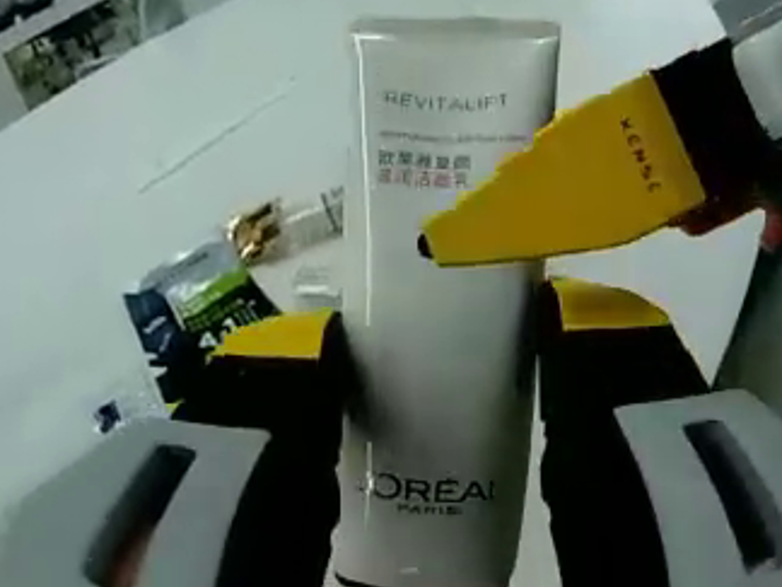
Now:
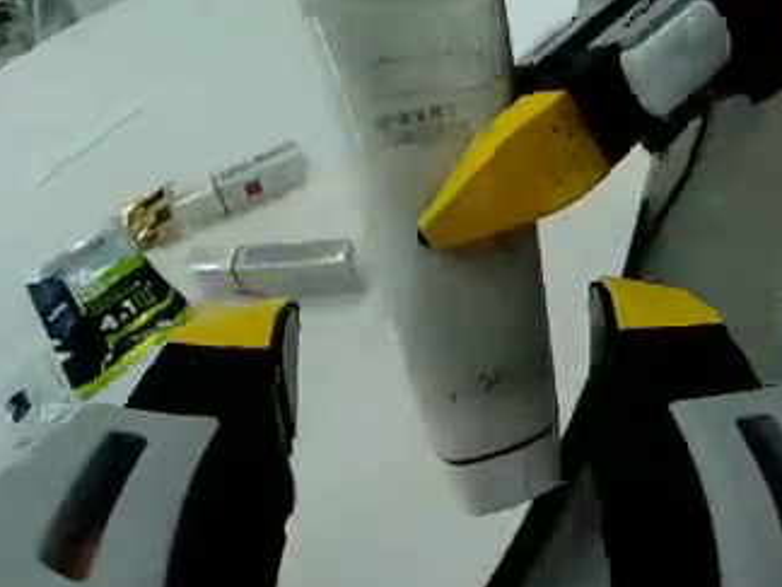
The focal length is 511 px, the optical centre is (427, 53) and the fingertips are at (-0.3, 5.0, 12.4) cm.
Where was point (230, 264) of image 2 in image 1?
[338, 288]
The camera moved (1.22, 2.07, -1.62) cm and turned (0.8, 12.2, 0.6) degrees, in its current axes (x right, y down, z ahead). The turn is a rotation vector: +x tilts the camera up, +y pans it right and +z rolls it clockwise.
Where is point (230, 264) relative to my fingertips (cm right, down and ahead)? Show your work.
In image 1: (338, 288)
Lens distortion: significant, but it mostly cancels in the depth
Corrected for the turn = (338, 288) rotated by (-0.8, -12.2, -0.6) degrees = (221, 313)
Parallax in y = 313 - 264 = 49 px
Pixels from centre = 313 - 53 = 260 px
Depth = (focal length * move down - pixels from centre * move ahead) / parallax = (511 * 2.07 - 260 * (-1.62)) / 49 = (1057.77 - (-421.2)) / 49 = 1478.97 / 49 = 30.2 cm
Right of the camera ~ -13.1 cm
Down from the camera ~ 14.0 cm
From the fingertips = (right, down, depth) - fingertips = (-13.1, 14.0, 30.2) - (-0.3, 5.0, 12.4) = (-12.8, 9.0, 17.8) cm
Would closing now pinch that exact spot? no
